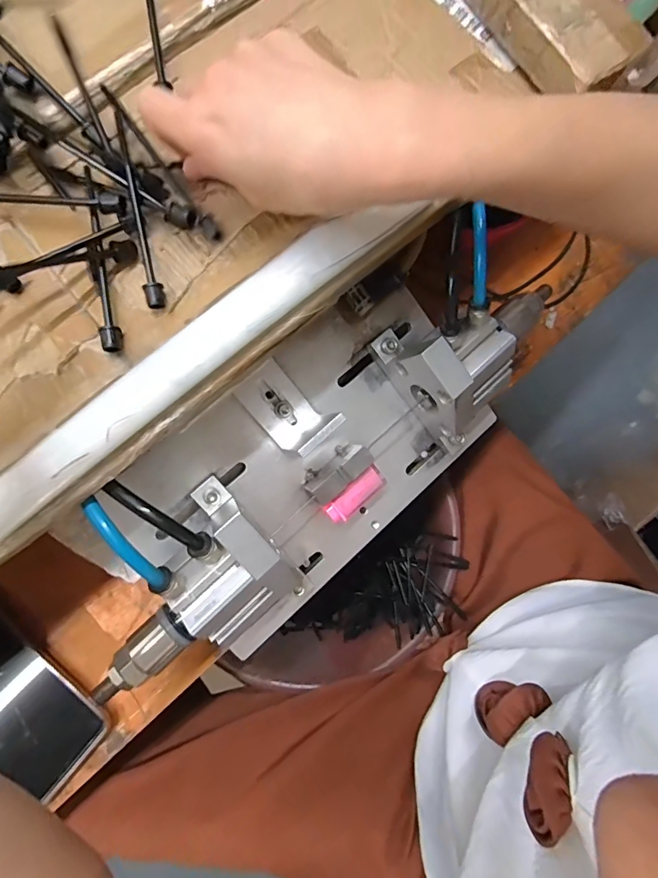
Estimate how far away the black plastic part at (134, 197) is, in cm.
24.1
